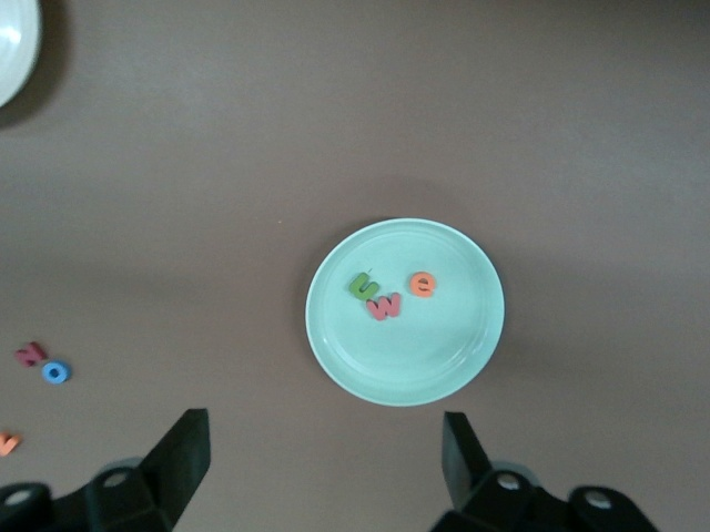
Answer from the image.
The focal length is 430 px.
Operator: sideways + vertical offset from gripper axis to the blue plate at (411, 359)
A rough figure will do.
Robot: right by 3 inches; down by 3 inches
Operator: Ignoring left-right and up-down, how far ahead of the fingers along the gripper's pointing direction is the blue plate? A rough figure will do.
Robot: 12 inches
